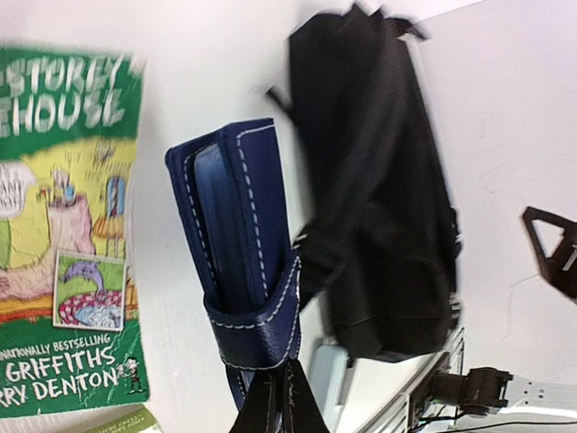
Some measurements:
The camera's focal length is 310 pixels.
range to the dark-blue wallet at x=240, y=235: 0.075m
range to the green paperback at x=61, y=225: 0.126m
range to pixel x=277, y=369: 0.086m
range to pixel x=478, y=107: 0.567m
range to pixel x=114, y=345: 0.137m
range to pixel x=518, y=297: 0.530m
